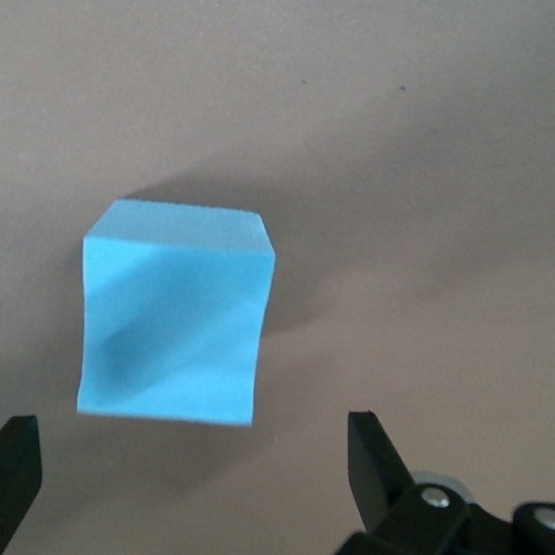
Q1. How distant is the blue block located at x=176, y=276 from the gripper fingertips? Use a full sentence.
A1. Measured at the fingertips, my distance to the blue block located at x=176, y=276 is 4.9cm.

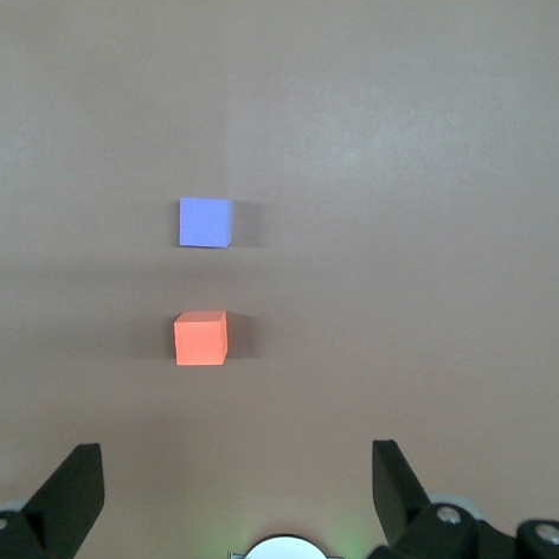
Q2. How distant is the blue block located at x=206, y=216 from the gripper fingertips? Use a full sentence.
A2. Measured at the fingertips, my distance to the blue block located at x=206, y=216 is 44.3cm.

